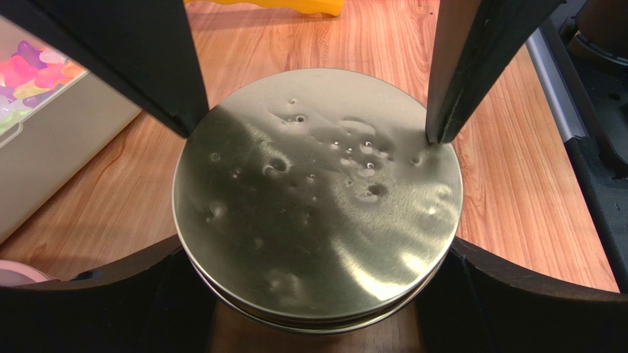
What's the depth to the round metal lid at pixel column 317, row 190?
0.084 meters
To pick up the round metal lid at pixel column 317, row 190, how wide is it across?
0.077 meters
